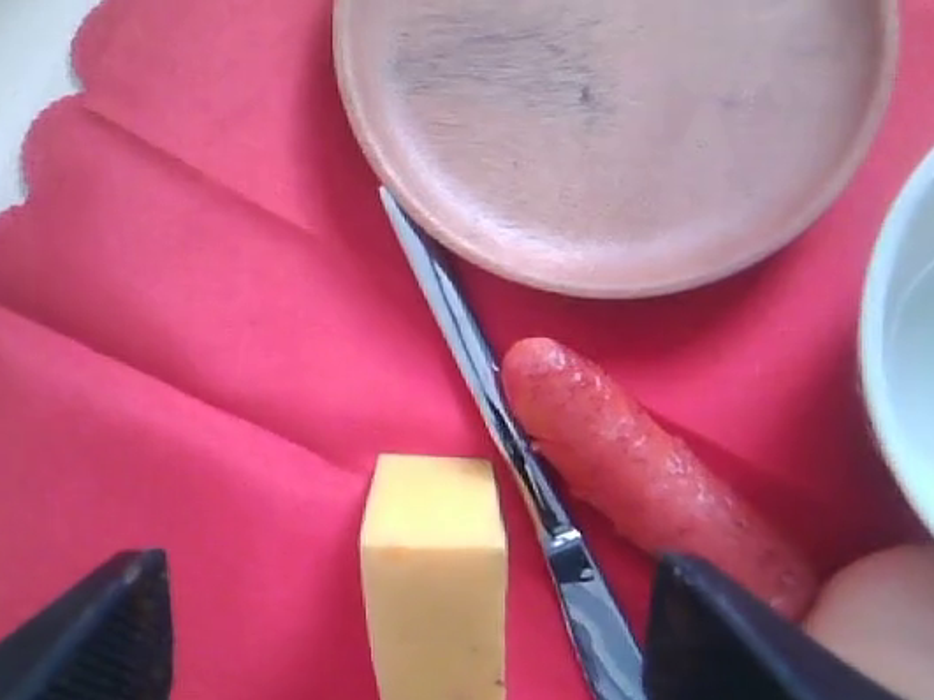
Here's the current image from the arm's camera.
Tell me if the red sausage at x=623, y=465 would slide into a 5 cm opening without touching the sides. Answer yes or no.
yes
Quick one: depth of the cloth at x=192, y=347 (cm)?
Its depth is about 24.7 cm.
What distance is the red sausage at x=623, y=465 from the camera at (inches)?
It's roughly 8.5 in from the lens.
